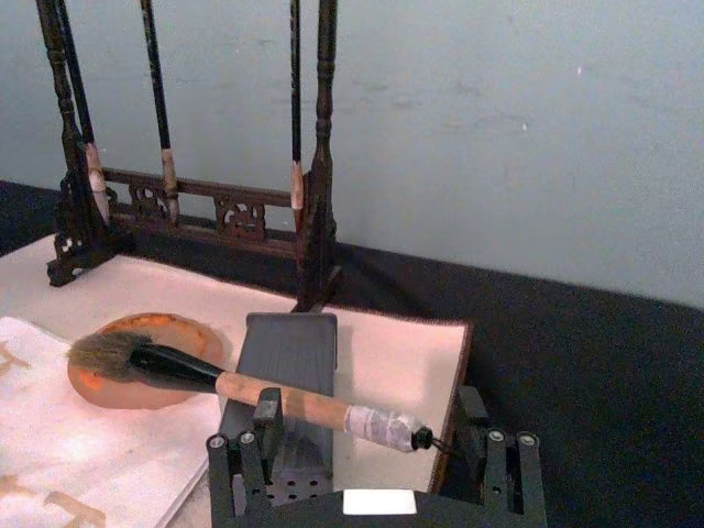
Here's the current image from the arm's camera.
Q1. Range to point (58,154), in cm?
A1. 65 centimeters

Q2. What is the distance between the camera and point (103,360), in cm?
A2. 27 centimeters

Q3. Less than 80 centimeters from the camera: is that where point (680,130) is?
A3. Yes

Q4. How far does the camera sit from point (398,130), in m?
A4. 0.46 meters

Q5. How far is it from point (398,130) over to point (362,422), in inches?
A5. 14 inches

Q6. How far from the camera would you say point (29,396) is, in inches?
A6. 11 inches

